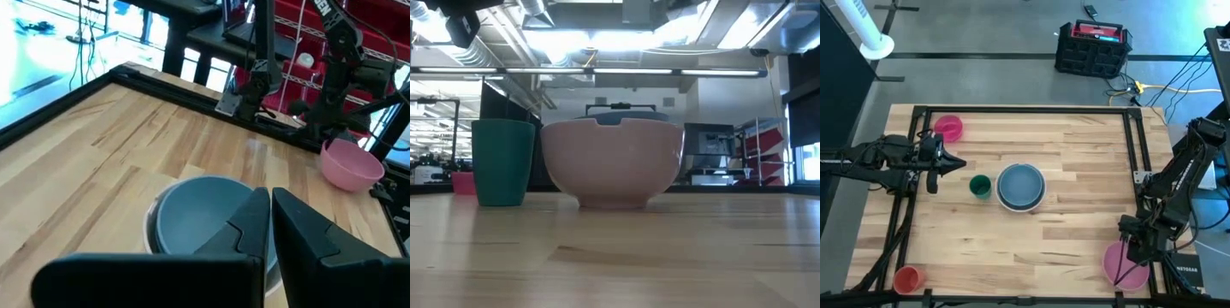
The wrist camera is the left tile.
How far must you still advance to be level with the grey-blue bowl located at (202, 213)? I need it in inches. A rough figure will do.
Close to 9 in.
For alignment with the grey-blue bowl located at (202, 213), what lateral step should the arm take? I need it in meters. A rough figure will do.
From here, 0.06 m to the left.
